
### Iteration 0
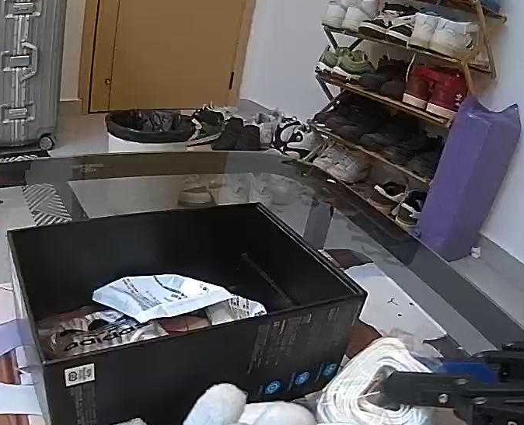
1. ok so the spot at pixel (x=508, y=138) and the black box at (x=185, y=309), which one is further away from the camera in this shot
the spot at pixel (x=508, y=138)
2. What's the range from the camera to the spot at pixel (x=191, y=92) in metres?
2.653m
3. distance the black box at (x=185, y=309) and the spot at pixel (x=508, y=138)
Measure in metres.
1.476m
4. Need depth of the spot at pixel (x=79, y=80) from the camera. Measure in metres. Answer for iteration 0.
2.245m

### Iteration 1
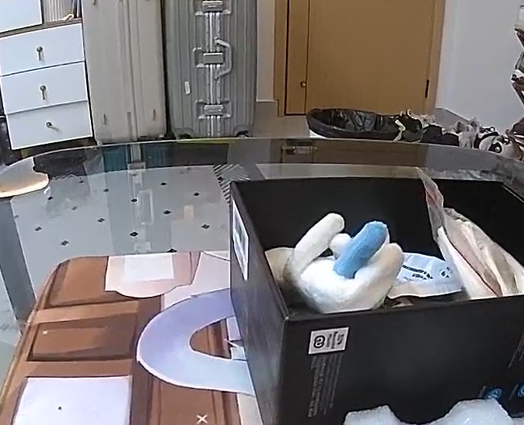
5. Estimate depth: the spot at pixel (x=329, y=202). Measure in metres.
0.256m
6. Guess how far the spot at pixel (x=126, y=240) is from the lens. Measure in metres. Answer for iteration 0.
0.294m

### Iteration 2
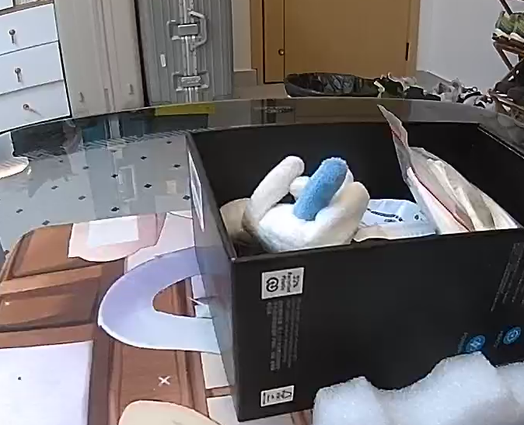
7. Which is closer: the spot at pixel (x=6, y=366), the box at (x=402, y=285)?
the box at (x=402, y=285)
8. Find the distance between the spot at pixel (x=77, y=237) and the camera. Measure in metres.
0.287m
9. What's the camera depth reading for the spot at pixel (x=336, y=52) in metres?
2.456m
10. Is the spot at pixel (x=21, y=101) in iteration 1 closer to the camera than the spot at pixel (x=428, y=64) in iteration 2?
yes
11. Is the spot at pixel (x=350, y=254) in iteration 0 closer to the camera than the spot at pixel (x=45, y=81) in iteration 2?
yes
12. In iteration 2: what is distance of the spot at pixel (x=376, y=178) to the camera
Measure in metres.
0.265m
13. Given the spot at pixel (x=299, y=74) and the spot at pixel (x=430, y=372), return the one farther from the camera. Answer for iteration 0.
the spot at pixel (x=299, y=74)
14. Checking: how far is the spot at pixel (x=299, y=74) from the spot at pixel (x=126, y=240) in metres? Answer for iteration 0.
2.255m
